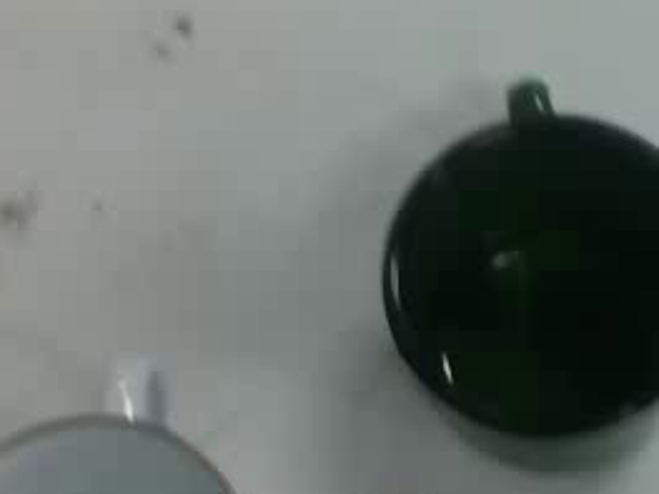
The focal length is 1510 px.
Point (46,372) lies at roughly 19.5 in from the camera.
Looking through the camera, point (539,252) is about 18.8 in away.
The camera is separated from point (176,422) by 19.0 in.
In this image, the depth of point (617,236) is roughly 17.8 in.
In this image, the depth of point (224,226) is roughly 19.8 in.
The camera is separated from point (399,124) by 20.0 in.
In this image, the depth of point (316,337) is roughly 19.1 in.
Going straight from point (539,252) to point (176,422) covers 5.0 in.
